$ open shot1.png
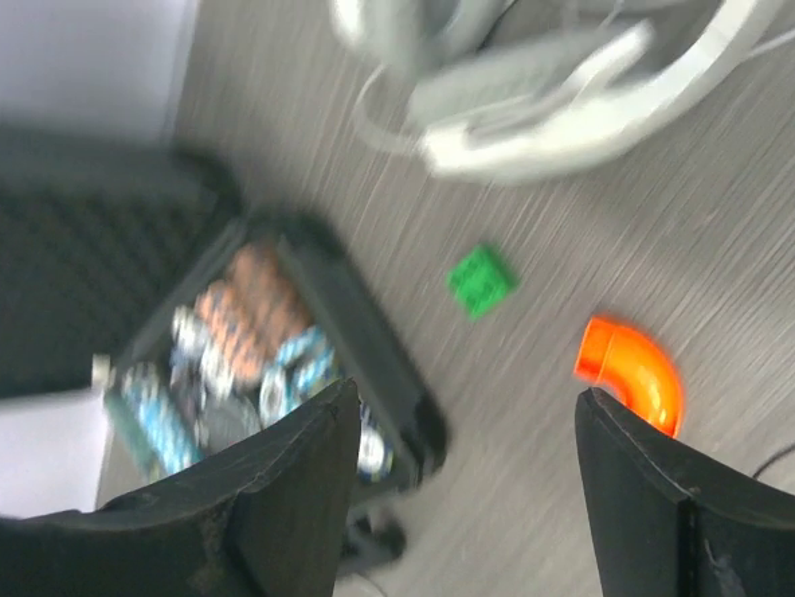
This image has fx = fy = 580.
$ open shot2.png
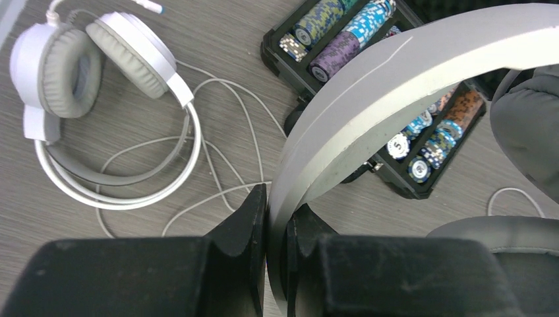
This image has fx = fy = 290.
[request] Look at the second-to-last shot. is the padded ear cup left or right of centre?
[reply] right
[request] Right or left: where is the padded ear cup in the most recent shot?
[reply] left
